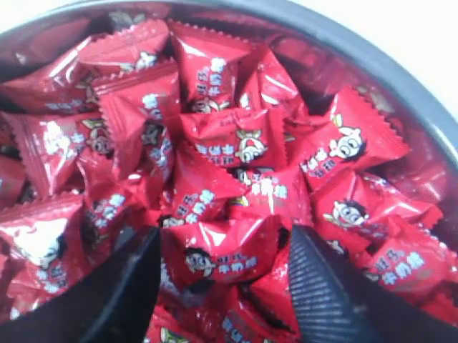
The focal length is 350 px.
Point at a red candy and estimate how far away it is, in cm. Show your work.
Pixel: (209, 53)
Edges: (191, 111), (210, 30)
Size in pixels = √((210 − 191)² + (111 − 30)²) = 83 px
Actual size ≈ 2.9 cm
Depth = focal length × actual size ÷ size in pixels = 350 × 2.9 ÷ 83 = 12.2 cm
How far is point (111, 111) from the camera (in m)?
0.12
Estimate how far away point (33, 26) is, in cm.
11.6
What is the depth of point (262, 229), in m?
0.13
